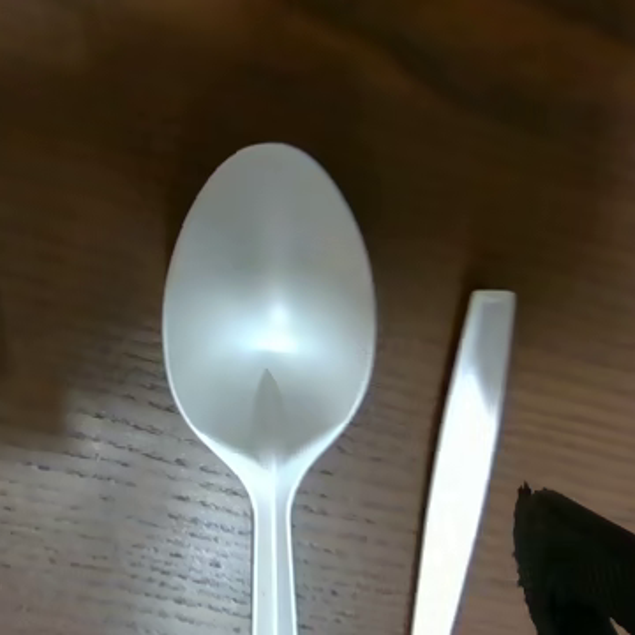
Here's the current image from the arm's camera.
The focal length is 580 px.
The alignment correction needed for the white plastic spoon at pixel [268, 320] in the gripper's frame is 0.6 centimeters right and 2.6 centimeters up.
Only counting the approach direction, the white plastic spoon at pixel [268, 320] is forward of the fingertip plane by 2.2 centimeters.
